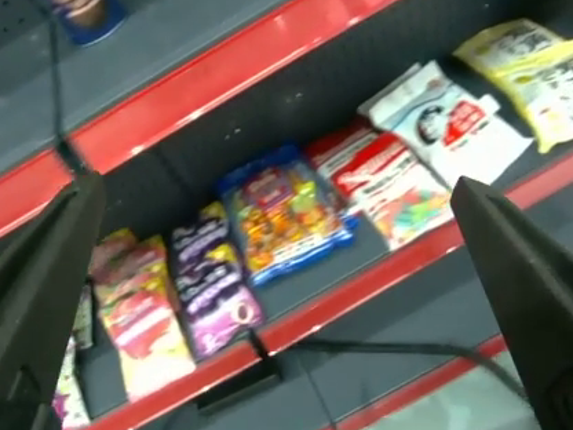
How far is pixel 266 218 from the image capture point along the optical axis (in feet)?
2.389

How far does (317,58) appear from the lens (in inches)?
29.69

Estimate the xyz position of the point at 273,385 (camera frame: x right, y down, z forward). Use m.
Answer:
(-0.031, 0.373, 1.001)

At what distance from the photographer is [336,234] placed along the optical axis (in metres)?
0.679

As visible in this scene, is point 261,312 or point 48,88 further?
point 261,312

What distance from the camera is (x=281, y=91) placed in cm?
76.3

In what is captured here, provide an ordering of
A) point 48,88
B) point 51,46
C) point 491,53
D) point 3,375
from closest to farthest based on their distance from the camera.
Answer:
point 3,375, point 48,88, point 51,46, point 491,53

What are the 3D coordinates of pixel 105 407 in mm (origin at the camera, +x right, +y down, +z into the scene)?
(-274, 291, 668)

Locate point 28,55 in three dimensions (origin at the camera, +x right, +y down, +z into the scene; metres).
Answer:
(-0.293, -0.180, 0.490)

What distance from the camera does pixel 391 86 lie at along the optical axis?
0.823 meters

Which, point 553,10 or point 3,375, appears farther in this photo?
point 553,10

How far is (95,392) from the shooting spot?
0.686 m

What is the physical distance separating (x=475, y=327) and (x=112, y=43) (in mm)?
861

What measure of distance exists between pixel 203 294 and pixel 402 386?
0.481 meters

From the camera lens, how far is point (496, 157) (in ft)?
2.241

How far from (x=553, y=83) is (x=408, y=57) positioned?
22.7cm

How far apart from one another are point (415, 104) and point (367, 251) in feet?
0.842

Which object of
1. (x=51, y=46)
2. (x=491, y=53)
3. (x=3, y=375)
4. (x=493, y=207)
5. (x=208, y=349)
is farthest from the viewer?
(x=491, y=53)

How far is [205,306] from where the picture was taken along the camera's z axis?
2.267 feet

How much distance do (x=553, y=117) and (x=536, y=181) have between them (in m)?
0.099

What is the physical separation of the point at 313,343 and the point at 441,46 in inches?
25.81

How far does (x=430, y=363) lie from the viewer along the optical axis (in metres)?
0.944

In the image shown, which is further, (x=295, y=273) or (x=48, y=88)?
(x=295, y=273)
